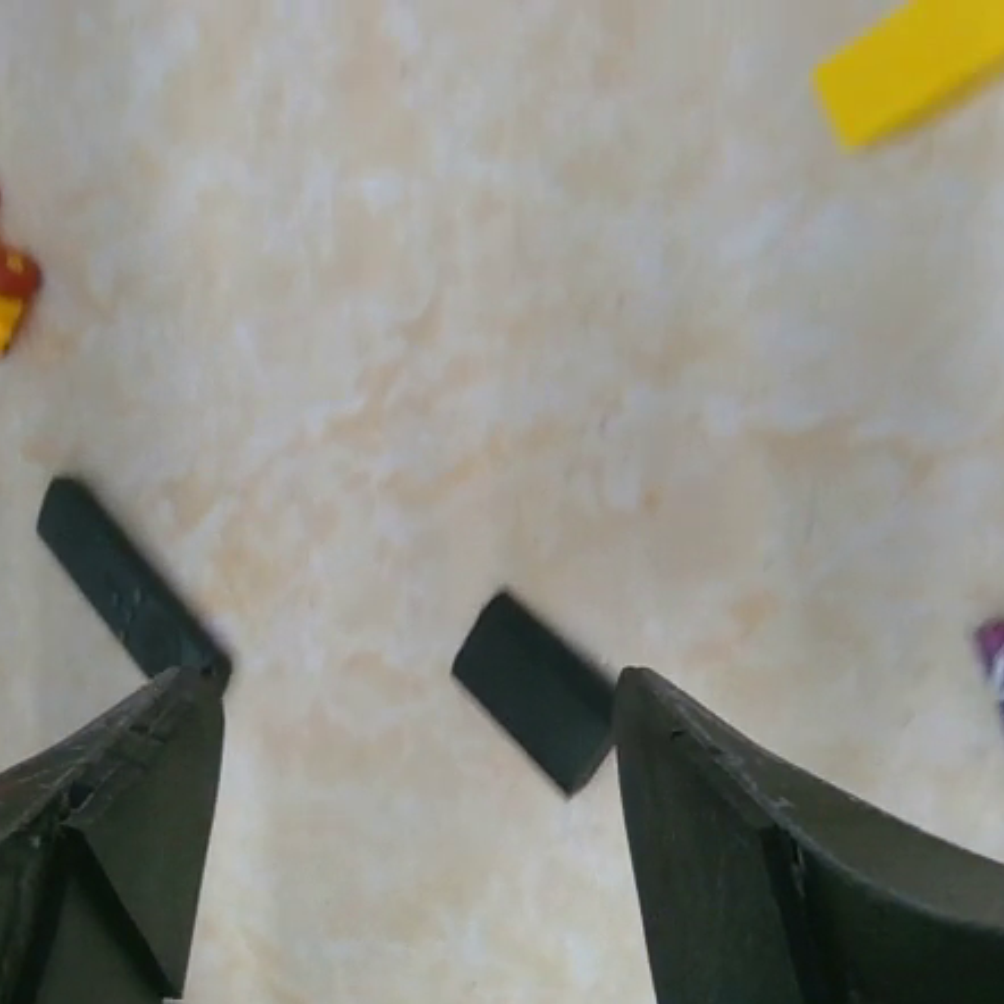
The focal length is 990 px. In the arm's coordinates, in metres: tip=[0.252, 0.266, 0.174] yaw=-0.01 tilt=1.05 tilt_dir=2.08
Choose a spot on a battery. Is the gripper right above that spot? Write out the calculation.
Battery: pixel (1000, 648)
Where the gripper would land: (802, 620)
Gap right in the image ≈ 0.050 m
Gap up in the image ≈ -0.003 m
Image right, in the arm's axes = (cos(yaw), sin(yaw)) = (cos(-0.01), sin(-0.01)) = (1.000, -0.010)
Image up, in the arm's axes = (-sin(yaw), cos(yaw)) = (0.010, 1.000)
Move = gap right · image right + gap up · image up = 0.050 · (1.000, -0.010) + (-0.003) · (0.010, 1.000) = (0.050, -0.004) m
Goal = tip + move = (0.252, 0.266) + (0.050, -0.004) = (0.302, 0.262) m
Length of the move = √(0.050² + (-0.004)²) = 0.050 m
Lined up (within 0.02 m)? 0.050 ≥ 0.02, so no
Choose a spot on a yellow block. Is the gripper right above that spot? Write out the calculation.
Yellow block: pixel (921, 46)
Where the gripper would land: (802, 620)
Gap right in the image ≈ 0.035 m
Gap up in the image ≈ 0.142 m
Image right, in the arm's axes = (cos(yaw), sin(yaw)) = (cos(-0.01), sin(-0.01)) = (1.000, -0.010)
Image up, in the arm's axes = (-sin(yaw), cos(yaw)) = (0.010, 1.000)
Move = gap right · image right + gap up · image up = 0.035 · (1.000, -0.010) + 0.142 · (0.010, 1.000) = (0.036, 0.142) m
Goal = tip + move = (0.252, 0.266) + (0.036, 0.142) = (0.288, 0.408) m
Length of the move = √(0.036² + 0.142²) = 0.146 m
Lined up (within 0.02 m)? 0.146 ≥ 0.02, so no
